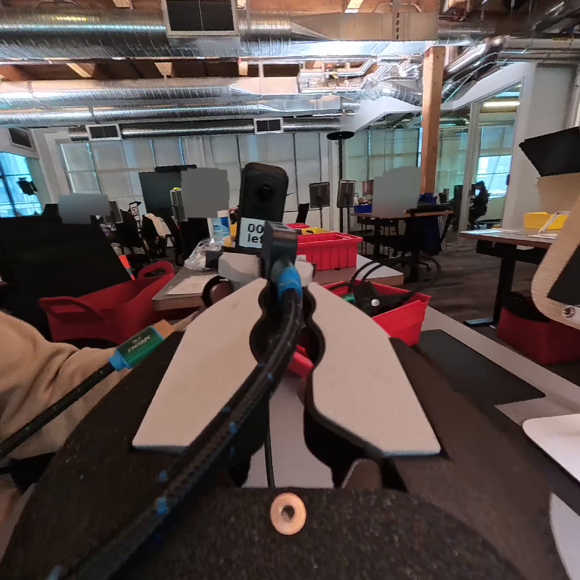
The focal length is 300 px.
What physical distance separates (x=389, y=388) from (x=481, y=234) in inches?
93.05

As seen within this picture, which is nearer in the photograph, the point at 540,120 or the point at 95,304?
the point at 95,304

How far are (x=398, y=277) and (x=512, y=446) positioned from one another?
0.623 metres

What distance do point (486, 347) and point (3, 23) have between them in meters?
4.489

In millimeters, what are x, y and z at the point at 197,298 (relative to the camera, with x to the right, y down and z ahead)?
(-263, 26, 848)

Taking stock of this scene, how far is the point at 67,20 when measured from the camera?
289.2 centimetres

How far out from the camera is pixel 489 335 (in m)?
2.161

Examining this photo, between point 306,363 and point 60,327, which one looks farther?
point 60,327

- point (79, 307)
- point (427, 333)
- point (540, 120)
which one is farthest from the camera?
point (540, 120)

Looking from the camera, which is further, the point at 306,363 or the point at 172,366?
the point at 306,363

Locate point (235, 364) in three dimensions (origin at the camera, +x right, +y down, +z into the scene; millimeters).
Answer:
(-15, 21, 82)

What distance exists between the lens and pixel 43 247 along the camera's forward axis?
104.1cm

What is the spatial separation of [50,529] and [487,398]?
526 mm

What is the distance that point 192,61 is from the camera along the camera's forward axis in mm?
5167

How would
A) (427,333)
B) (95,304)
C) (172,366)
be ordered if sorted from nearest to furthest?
(172,366) < (427,333) < (95,304)

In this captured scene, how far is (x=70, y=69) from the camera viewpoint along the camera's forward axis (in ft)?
15.981

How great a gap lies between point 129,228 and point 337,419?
470.6 cm

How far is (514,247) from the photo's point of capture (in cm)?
192.8

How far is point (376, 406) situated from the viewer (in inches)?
2.81

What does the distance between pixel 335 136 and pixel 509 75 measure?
254.3 cm

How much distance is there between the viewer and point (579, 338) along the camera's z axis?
1.710m

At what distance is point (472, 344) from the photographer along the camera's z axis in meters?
0.598

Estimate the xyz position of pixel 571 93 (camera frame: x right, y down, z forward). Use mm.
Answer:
(3789, -2629, 4178)
